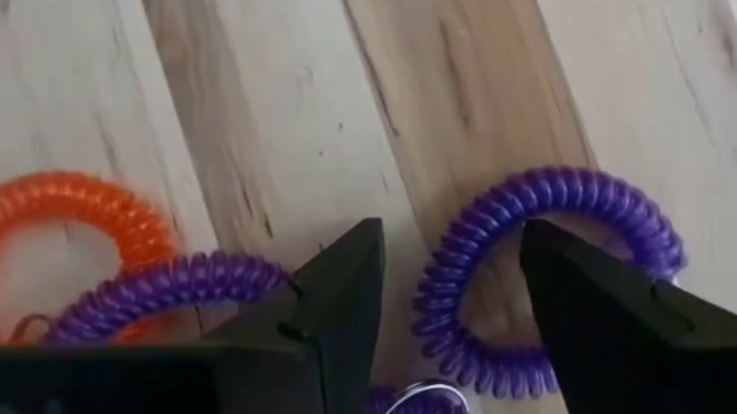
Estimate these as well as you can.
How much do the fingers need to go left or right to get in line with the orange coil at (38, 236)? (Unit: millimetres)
left 90 mm
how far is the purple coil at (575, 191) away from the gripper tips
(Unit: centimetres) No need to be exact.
3 cm
